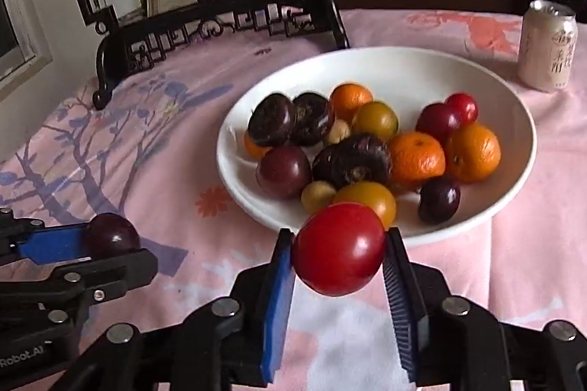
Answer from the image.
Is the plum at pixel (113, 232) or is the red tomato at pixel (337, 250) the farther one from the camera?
plum
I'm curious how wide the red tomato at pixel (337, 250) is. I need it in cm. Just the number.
3
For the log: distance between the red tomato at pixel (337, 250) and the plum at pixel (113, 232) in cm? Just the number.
11
